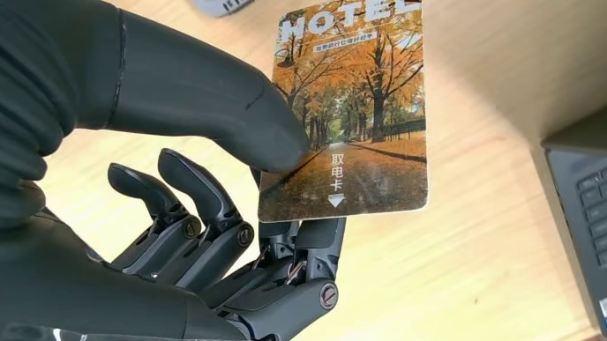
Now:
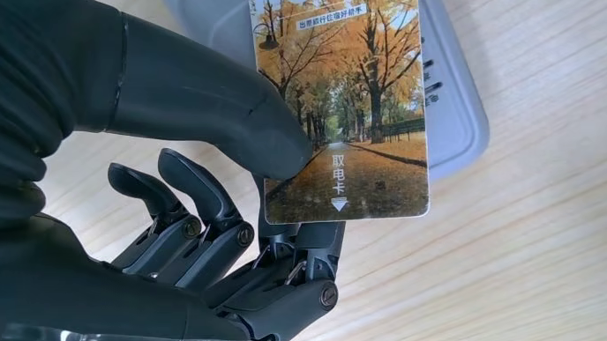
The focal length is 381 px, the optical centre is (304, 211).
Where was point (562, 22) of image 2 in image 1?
out of view
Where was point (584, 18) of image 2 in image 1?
out of view
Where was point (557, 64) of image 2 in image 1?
out of view
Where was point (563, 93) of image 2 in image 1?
out of view
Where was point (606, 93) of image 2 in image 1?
out of view
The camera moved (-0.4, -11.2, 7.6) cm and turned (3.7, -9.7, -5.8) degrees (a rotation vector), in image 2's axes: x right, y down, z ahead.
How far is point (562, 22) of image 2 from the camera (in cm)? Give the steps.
In image 1: out of view, so can't triangulate
Estimated depth: about 13.9 cm
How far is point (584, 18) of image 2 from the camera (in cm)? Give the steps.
In image 1: out of view, so can't triangulate
Estimated depth: about 13.8 cm
